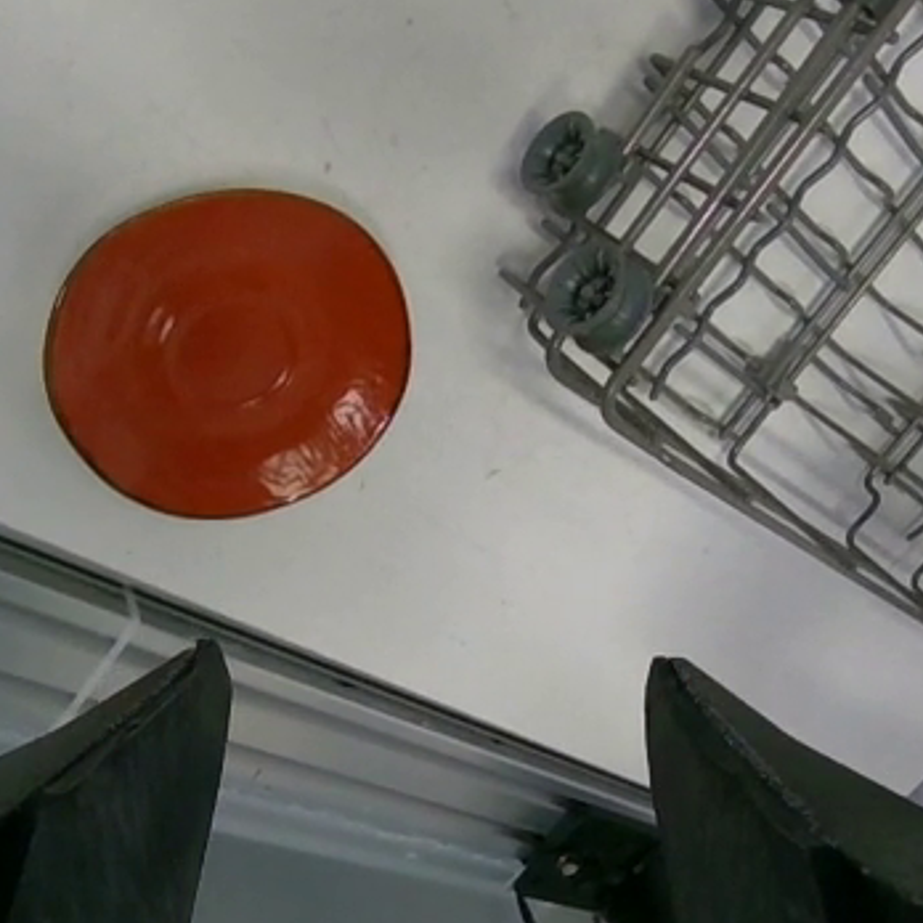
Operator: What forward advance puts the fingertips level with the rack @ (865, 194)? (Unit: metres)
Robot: 0.316 metres
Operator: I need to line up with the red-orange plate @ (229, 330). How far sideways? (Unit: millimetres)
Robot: 78 millimetres left
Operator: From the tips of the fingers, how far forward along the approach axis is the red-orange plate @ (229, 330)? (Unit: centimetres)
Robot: 19.2 centimetres
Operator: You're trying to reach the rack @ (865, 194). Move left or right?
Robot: Right
